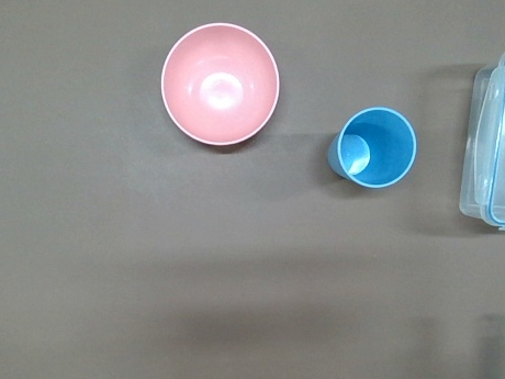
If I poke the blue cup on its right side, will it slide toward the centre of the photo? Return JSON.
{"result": "yes"}
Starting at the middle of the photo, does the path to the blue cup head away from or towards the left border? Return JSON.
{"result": "away from"}
